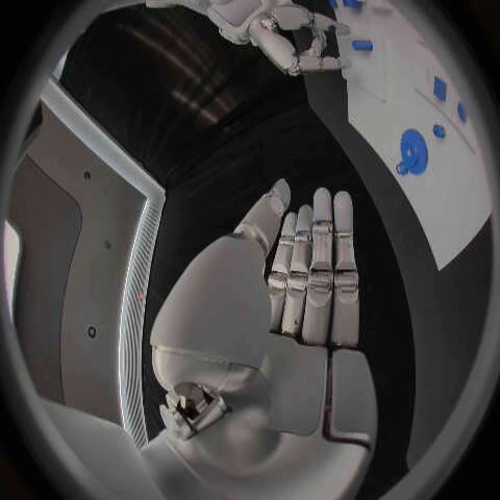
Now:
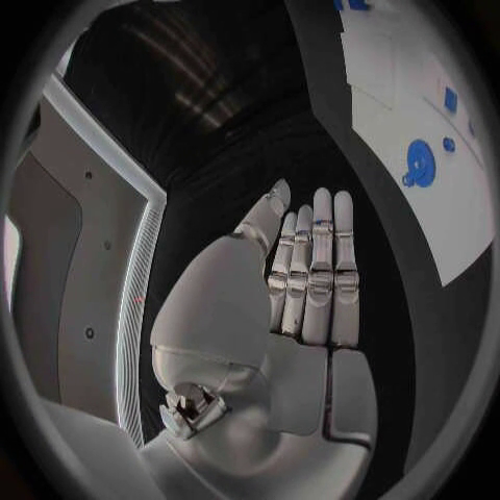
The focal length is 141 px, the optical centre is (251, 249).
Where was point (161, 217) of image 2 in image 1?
[160, 214]
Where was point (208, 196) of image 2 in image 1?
[207, 192]
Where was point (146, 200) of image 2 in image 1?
[145, 198]
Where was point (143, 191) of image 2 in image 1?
[142, 189]
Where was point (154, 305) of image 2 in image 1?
[155, 303]
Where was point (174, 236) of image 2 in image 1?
[174, 233]
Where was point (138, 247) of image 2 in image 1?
[137, 245]
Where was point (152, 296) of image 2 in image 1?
[153, 293]
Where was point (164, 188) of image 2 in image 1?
[162, 185]
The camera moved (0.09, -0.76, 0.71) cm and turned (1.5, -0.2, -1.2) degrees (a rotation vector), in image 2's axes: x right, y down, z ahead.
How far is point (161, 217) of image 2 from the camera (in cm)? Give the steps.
Match in image 1: (160, 214)
Lens distortion: too large to triangulate
Estimated depth ≈ 137.6 cm
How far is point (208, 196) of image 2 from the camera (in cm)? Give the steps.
Match in image 1: (207, 192)
Lens distortion: too large to triangulate
Estimated depth ≈ 100.7 cm
